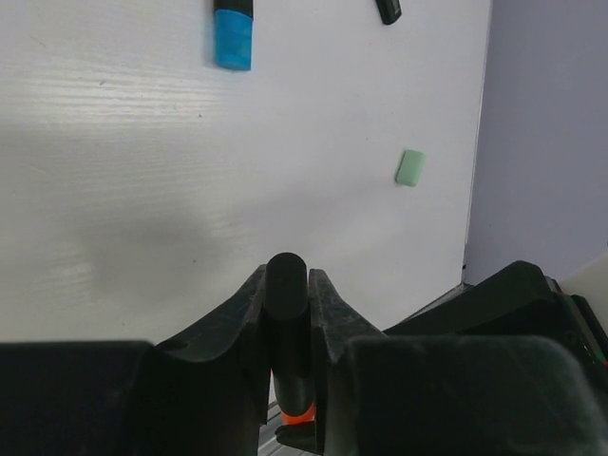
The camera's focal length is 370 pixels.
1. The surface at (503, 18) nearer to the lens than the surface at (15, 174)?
No
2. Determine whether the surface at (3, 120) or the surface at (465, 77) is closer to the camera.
surface at (3, 120)
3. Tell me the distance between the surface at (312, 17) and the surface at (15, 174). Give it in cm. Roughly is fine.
23
